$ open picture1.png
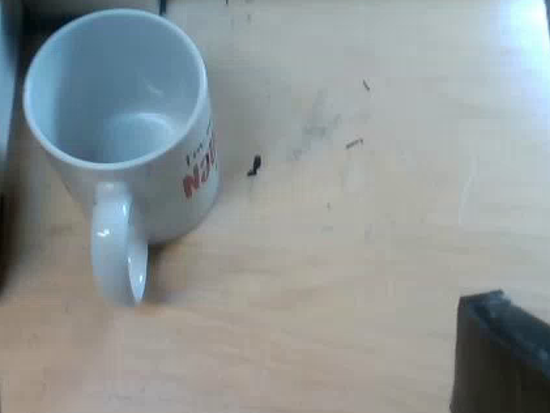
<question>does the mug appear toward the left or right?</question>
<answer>left</answer>
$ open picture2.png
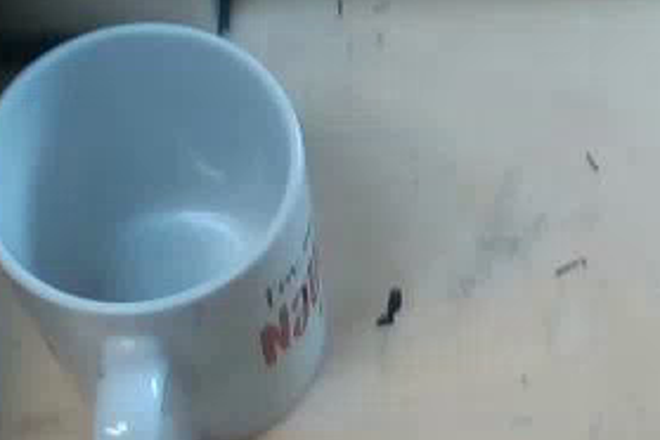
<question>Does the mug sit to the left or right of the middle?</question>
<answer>left</answer>
